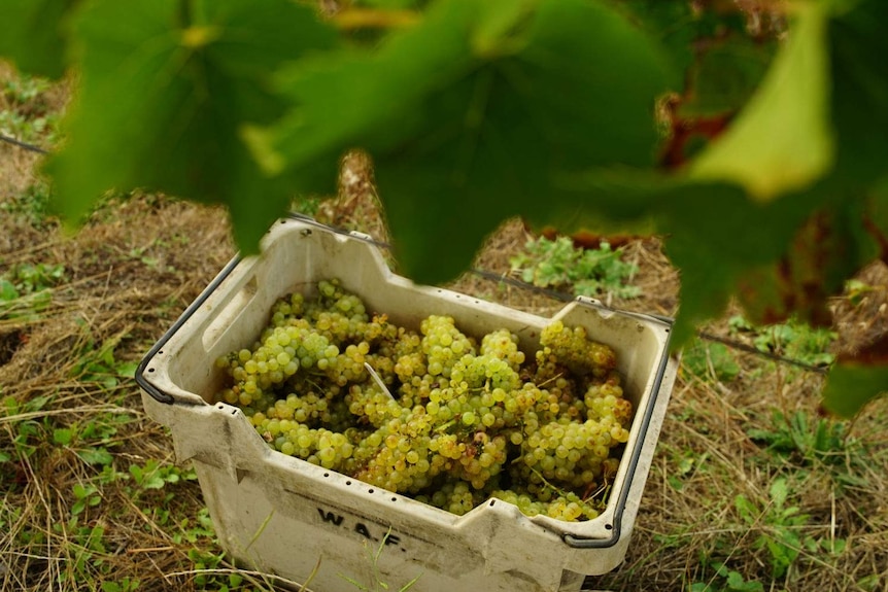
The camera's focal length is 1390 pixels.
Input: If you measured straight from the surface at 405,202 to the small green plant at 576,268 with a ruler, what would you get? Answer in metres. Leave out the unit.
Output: 1.41
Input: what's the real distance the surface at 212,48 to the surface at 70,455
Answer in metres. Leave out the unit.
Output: 1.17
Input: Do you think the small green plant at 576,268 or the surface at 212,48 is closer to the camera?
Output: surface at 212,48
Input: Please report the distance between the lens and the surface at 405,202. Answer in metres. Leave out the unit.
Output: 0.92
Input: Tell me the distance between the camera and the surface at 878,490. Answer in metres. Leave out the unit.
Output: 2.01
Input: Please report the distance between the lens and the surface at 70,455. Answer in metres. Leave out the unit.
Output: 1.97
